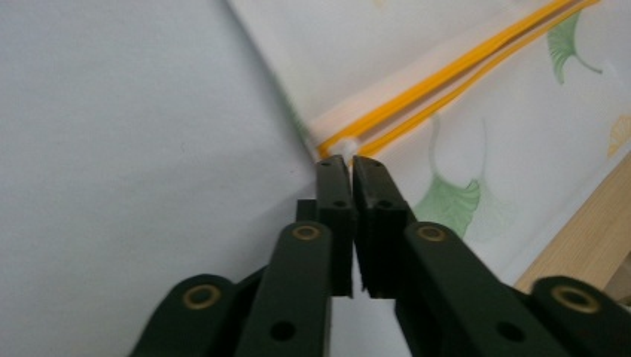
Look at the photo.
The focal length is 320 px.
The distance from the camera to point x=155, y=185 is 0.11 m.
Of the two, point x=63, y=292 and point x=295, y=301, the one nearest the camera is point x=295, y=301.
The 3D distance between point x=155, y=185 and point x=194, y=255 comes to 0.03 m.
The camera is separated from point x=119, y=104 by 0.11 m.
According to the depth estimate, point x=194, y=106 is 0.12 m from the camera.
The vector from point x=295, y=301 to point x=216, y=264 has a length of 0.07 m.
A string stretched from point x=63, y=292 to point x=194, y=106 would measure 0.07 m.
